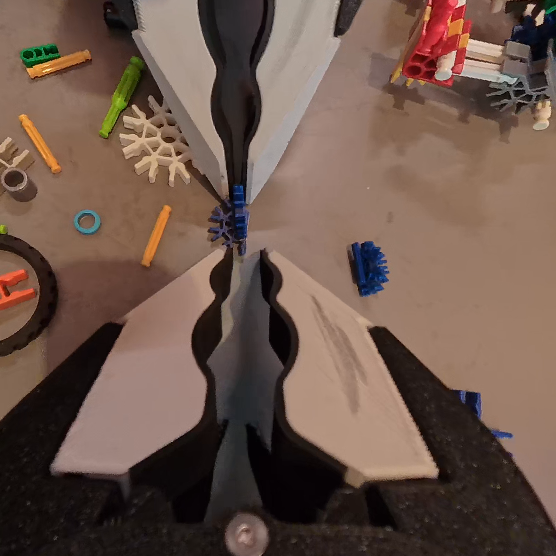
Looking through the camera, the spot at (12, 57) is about 150 mm away.
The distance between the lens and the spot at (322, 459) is 66 mm.
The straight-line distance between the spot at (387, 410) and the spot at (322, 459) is 17 mm.
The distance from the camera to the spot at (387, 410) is 75 mm.
